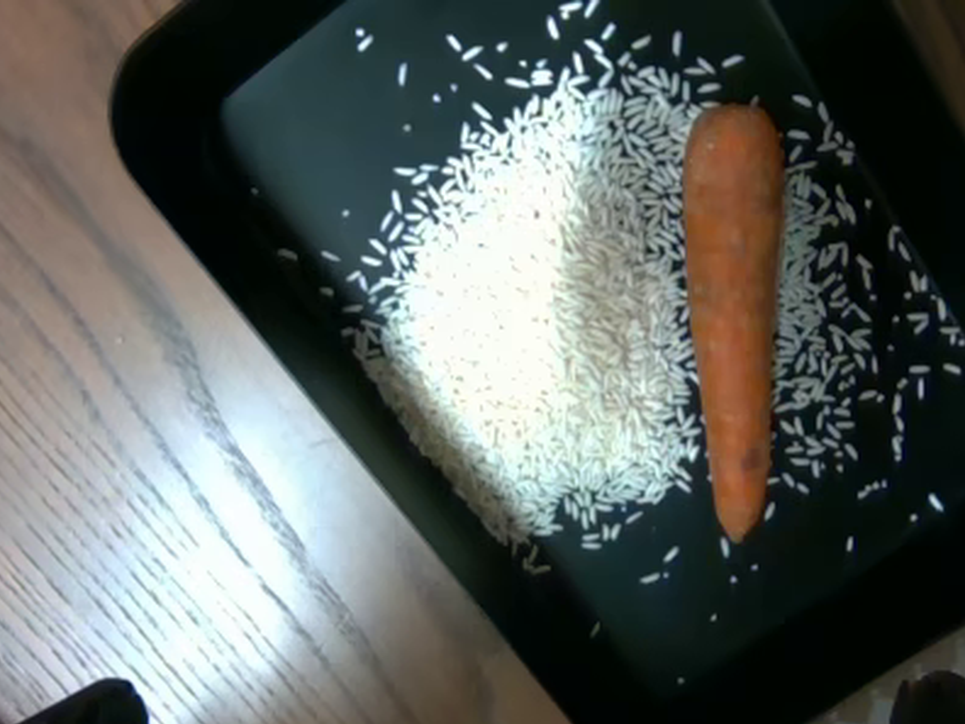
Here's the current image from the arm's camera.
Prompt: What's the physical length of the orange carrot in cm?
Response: Approximately 13.5cm.

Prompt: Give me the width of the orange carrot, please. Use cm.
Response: Close to 2.4cm.

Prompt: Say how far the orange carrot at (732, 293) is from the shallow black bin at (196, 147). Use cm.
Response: roughly 16.4cm

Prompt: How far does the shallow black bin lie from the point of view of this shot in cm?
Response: It's about 23.5cm away.

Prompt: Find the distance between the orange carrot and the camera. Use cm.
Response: 22.8cm from the camera.

